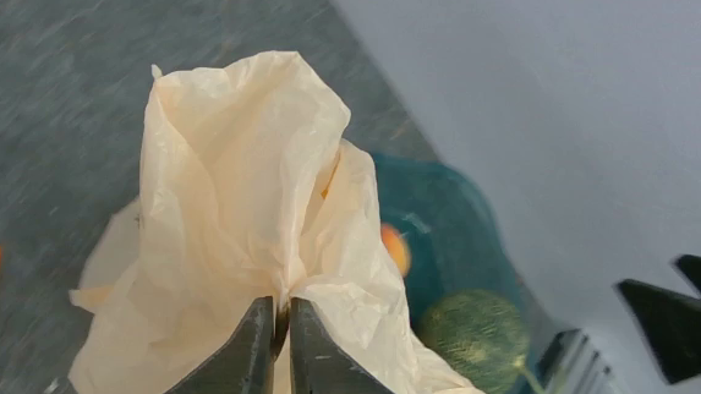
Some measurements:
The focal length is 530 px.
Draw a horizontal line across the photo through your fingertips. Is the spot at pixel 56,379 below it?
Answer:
yep
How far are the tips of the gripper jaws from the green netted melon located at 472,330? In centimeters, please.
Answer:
approx. 43.7 cm
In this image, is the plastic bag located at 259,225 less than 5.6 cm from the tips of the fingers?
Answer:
yep
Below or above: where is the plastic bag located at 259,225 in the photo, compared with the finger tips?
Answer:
above
